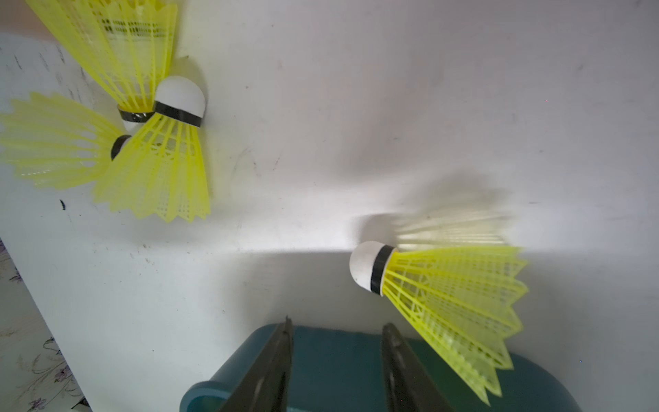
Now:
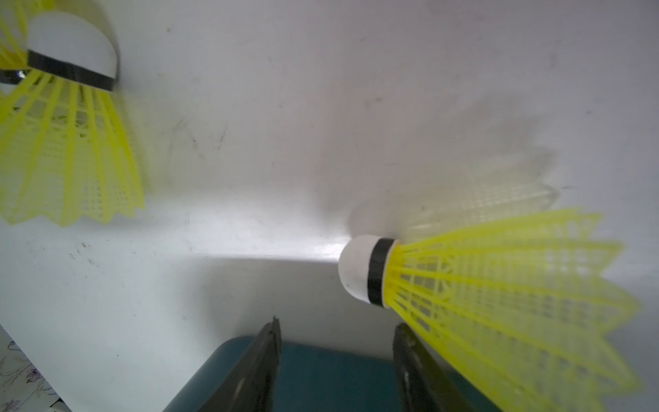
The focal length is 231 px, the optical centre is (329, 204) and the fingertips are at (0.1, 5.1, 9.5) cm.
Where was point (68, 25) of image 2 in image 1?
[182, 84]
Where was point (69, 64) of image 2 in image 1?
[179, 109]
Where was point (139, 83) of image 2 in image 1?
[218, 121]
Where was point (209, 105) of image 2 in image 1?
[270, 138]
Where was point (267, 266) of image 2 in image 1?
[299, 262]
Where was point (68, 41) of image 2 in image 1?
[180, 95]
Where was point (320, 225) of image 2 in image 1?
[344, 229]
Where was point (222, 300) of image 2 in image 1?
[258, 294]
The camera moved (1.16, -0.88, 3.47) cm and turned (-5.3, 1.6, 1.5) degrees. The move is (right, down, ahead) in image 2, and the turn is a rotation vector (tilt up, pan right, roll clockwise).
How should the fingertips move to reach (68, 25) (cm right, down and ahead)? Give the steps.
In image 1: (182, 84)
Lens distortion: small
With the camera's turn undone = (182, 84) rotated by (5.3, -1.6, -1.5) degrees = (161, 57)
Parallax in x = 161 - 68 = 93 px
Pixels from centre = 161 - 329 = -168 px
Depth = (focal length × move right - pixels from centre × move ahead) / parallax = (231 × 1.16 - (-168) × 3.47) / 93 = (267.96 - (-582.96)) / 93 = 850.92 / 93 = 9.1 cm
Right of the camera ≈ -10.3 cm
Down from the camera ≈ -6.6 cm
From the fingertips = (right, down, depth) - fingertips = (-10.3, -6.6, 9.1) - (0.1, 5.1, 9.5) = (-10.4, -11.7, -0.4) cm
Between the fingers? no
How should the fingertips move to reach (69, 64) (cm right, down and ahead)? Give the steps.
In image 1: (179, 109)
Lens distortion: small
With the camera's turn undone = (179, 109) rotated by (5.3, -1.6, -1.5) degrees = (160, 85)
Parallax in x = 160 - 69 = 91 px
Pixels from centre = 160 - 329 = -169 px
Depth = (focal length × move right - pixels from centre × move ahead) / parallax = (231 × 1.16 - (-169) × 3.47) / 91 = (267.96 - (-586.43)) / 91 = 854.39 / 91 = 9.4 cm
Right of the camera ≈ -10.6 cm
Down from the camera ≈ -5.3 cm
From the fingertips = (right, down, depth) - fingertips = (-10.6, -5.3, 9.4) - (0.1, 5.1, 9.5) = (-10.7, -10.4, -0.1) cm
Between the fingers? no
